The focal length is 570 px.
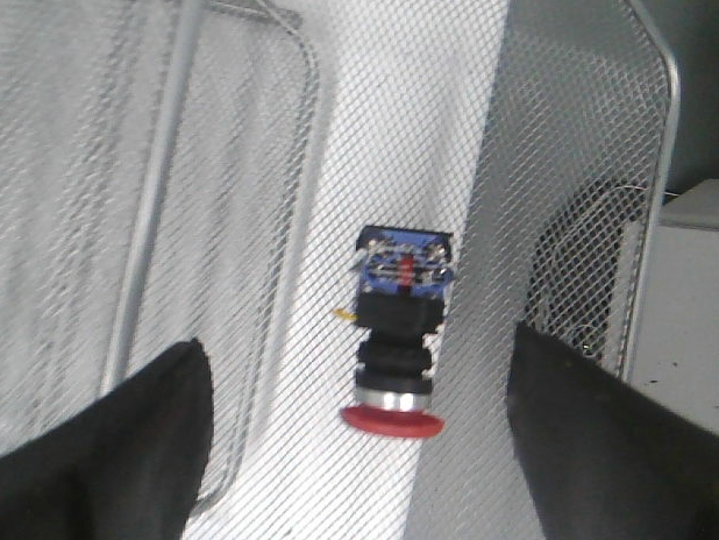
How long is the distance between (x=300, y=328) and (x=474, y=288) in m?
0.10

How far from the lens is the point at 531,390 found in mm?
106

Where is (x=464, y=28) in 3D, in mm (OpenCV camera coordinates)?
(58, -132, 309)

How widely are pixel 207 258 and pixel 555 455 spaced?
0.788ft

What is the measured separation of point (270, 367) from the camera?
32.1cm

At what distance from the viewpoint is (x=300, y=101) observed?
312 mm

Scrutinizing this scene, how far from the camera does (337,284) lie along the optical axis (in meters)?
0.31

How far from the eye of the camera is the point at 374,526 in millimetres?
324

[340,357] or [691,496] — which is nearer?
[691,496]

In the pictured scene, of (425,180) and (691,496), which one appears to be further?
(425,180)

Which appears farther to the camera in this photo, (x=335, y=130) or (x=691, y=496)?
(x=335, y=130)

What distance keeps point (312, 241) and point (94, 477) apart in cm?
24.7

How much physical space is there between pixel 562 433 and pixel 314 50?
0.27 metres

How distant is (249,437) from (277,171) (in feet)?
0.49

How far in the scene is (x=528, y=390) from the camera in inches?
4.19

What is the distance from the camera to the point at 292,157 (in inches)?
12.29

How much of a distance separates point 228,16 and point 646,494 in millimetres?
309

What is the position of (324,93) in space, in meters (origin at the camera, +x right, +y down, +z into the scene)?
(-0.020, -0.098, 0.312)

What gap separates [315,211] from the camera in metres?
0.31

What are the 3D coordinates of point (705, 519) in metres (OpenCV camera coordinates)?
(0.036, 0.026, 0.061)

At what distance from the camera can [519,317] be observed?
30.2 centimetres
